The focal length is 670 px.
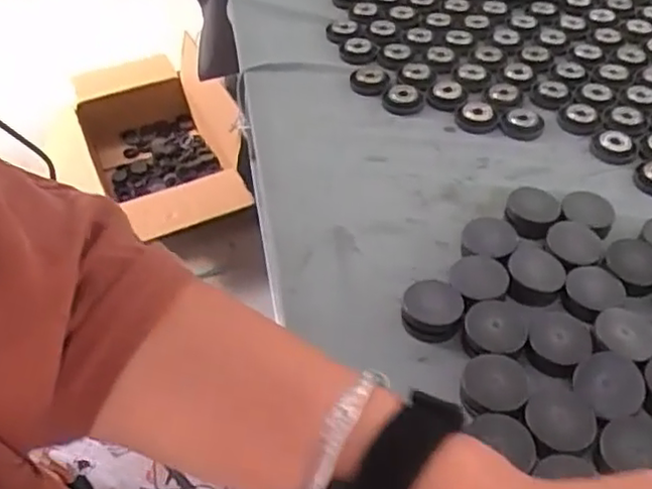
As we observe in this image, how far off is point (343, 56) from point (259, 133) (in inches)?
4.80

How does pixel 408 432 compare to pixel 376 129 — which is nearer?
pixel 408 432

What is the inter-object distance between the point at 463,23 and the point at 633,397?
1.289ft

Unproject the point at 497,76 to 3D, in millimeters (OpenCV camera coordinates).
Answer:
(141, -139, 543)

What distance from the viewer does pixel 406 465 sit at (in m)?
0.227

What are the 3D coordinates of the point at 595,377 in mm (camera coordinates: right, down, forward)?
(137, 67, 342)

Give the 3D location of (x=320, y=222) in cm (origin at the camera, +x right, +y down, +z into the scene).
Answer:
(-0.3, -1.5, 44.0)

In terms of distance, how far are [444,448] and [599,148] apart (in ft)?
1.083

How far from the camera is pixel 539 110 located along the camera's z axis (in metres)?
0.517

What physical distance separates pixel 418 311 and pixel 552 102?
0.812 feet

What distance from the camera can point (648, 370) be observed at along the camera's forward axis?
0.341 meters

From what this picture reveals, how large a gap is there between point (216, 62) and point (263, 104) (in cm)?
67.9

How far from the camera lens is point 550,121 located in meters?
0.509

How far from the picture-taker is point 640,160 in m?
0.470

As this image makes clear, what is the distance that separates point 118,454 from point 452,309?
216 millimetres

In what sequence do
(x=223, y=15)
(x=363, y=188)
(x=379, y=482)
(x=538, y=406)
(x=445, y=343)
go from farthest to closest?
(x=223, y=15)
(x=363, y=188)
(x=445, y=343)
(x=538, y=406)
(x=379, y=482)

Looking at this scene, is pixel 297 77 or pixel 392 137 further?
pixel 297 77

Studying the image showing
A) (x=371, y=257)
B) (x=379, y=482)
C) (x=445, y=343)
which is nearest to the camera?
(x=379, y=482)

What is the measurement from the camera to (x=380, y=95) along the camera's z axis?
531 millimetres

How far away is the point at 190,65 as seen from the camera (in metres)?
1.492

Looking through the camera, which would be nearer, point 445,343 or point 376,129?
point 445,343

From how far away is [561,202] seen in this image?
435 millimetres

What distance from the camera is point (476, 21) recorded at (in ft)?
1.986
